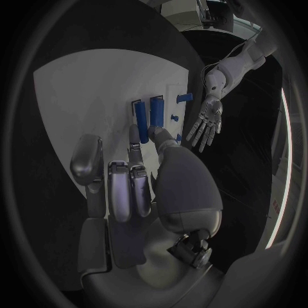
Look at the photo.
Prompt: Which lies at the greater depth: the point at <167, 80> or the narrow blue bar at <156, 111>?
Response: That would be the point at <167, 80>.

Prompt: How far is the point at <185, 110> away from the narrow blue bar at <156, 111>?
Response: I'd say 25.5cm.

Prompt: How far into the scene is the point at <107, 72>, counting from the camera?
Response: Estimated at 8.8cm.

